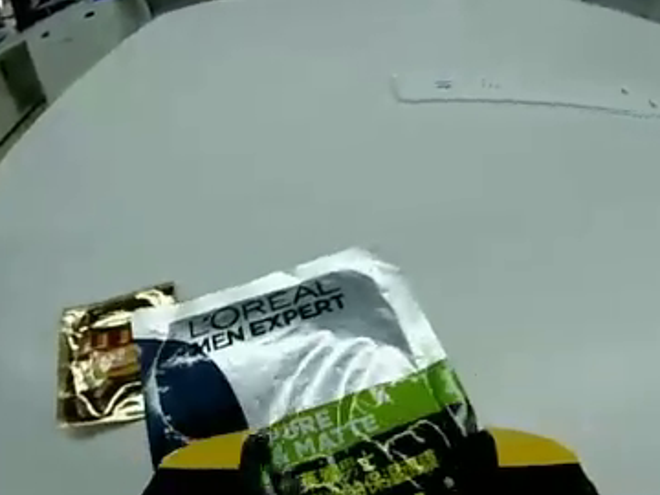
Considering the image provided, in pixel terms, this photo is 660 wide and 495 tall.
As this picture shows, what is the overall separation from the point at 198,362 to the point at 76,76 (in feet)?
8.449

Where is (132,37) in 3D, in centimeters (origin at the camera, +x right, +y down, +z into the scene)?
(-38.9, -40.2, 59.9)

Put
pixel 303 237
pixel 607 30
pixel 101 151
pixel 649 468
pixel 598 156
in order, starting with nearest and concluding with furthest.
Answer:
pixel 649 468 → pixel 303 237 → pixel 598 156 → pixel 101 151 → pixel 607 30

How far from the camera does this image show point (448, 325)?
150 millimetres

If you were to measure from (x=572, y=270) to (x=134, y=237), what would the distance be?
0.773 feet

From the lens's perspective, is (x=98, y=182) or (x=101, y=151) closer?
(x=98, y=182)

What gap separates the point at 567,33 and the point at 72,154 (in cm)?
63.0

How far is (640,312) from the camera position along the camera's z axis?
0.452 feet

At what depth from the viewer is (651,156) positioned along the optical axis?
0.709ft

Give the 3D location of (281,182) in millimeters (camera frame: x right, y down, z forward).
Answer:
(-29, -38, 223)

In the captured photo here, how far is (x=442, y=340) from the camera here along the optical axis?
0.146 metres

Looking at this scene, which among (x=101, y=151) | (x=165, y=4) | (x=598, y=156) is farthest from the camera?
(x=165, y=4)

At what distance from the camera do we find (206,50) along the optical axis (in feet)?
1.407

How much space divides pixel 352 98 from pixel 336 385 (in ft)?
0.743

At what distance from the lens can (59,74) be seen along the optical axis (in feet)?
6.070

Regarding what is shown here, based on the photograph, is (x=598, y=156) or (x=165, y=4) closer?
(x=598, y=156)

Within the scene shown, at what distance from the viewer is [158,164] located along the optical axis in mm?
256

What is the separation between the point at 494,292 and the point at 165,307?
0.150 meters

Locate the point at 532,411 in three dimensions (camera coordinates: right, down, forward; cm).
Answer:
(7.4, 6.1, 12.0)

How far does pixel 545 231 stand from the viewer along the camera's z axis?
0.177m

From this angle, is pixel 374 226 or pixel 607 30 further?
pixel 607 30

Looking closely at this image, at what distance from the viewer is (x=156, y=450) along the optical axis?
12.3 cm

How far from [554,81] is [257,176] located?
28.7 centimetres
